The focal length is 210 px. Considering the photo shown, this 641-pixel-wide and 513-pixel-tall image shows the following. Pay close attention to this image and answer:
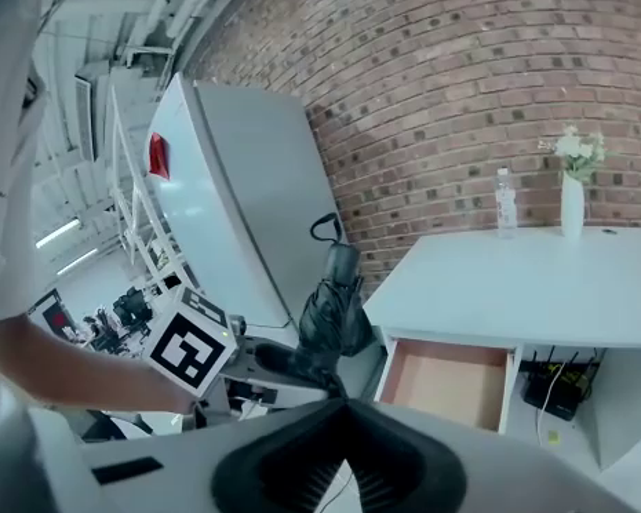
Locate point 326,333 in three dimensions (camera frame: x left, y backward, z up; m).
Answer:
(-0.005, -0.210, -0.080)

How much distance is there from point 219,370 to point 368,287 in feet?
3.347

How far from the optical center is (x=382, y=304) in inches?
17.98

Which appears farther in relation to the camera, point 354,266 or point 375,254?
point 375,254

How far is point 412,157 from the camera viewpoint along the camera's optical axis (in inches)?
29.21

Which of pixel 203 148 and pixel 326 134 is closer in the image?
pixel 203 148

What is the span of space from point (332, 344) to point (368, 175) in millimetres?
826

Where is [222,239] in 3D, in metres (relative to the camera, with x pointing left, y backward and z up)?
(0.287, -0.606, 0.055)

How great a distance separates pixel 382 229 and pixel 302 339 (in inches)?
31.72

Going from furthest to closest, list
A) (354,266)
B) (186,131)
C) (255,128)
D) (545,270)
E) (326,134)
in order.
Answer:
(326,134)
(255,128)
(186,131)
(545,270)
(354,266)

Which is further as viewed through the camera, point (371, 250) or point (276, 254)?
point (371, 250)

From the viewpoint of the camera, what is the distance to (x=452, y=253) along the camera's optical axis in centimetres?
57.9

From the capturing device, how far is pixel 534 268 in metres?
0.341

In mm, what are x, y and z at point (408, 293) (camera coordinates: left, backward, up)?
(-208, -461, -84)

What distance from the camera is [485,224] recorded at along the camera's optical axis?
65.7 centimetres

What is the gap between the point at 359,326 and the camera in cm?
22.6

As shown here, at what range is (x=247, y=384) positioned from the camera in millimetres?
177

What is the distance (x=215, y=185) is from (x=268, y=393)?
1.736ft

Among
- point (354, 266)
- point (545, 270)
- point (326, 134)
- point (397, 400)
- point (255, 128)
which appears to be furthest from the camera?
point (326, 134)

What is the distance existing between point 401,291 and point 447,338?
175 mm

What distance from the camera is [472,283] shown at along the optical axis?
392 millimetres

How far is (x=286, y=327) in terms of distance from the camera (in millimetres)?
649

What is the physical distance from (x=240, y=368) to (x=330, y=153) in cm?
96.5
